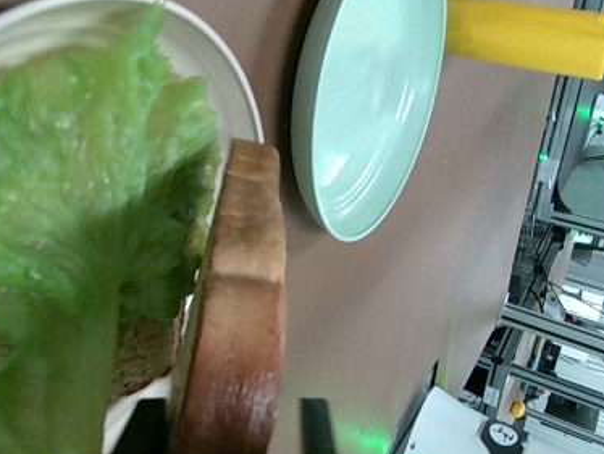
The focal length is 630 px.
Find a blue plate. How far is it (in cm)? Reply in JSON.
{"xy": [375, 36], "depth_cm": 42.0}
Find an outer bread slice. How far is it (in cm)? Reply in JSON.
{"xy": [231, 362], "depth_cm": 11.6}
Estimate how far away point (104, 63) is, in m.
0.186
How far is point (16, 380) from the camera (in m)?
0.167
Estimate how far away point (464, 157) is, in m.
0.775
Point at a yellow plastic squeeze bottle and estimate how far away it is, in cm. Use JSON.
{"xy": [569, 42], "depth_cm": 46.4}
